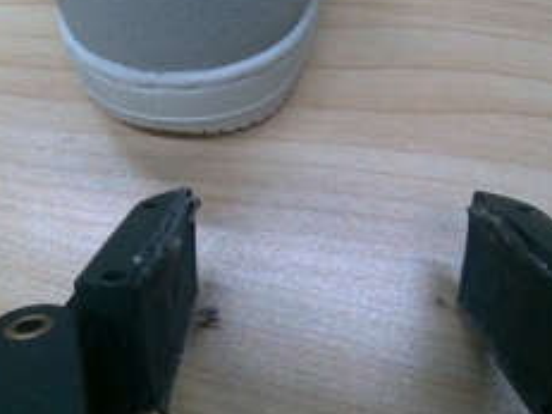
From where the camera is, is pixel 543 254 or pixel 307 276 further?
pixel 307 276

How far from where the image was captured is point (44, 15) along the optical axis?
0.150m

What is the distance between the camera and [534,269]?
0.231 ft

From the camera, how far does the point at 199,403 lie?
0.096 metres

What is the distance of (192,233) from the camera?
0.091 meters

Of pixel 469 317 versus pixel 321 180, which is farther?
pixel 321 180

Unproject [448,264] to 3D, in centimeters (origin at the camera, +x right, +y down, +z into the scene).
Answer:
(3.7, 1.2, 11.0)

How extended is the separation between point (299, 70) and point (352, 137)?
2.6 cm

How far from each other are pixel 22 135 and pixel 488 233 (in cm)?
10.8

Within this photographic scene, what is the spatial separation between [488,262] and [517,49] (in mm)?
85

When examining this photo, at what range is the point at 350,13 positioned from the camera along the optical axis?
149 mm

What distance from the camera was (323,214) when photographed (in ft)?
0.381

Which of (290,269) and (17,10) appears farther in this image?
(17,10)

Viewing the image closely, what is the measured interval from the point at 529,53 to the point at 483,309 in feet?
0.291

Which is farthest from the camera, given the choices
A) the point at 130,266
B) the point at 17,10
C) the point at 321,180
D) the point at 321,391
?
the point at 17,10

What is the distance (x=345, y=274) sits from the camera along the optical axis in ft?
0.357

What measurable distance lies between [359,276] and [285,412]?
0.031 m

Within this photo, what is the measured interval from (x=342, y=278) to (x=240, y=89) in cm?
4.6

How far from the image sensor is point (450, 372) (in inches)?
3.88

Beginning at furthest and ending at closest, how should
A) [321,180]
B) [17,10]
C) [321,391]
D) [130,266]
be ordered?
[17,10]
[321,180]
[321,391]
[130,266]

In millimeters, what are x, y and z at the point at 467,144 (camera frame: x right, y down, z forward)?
(47, -15, 125)

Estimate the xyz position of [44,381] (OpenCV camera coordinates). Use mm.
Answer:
(-24, 18, 54)

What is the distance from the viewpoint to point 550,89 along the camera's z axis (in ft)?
0.438
